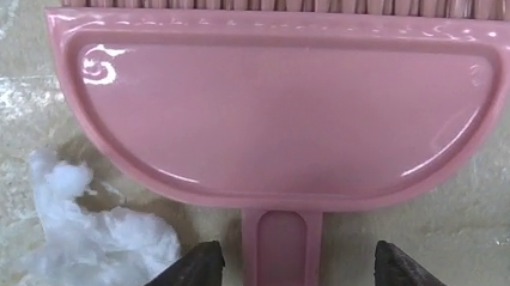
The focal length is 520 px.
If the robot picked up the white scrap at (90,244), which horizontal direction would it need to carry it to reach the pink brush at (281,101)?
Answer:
right
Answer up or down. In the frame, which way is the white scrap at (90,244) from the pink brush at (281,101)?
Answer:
down
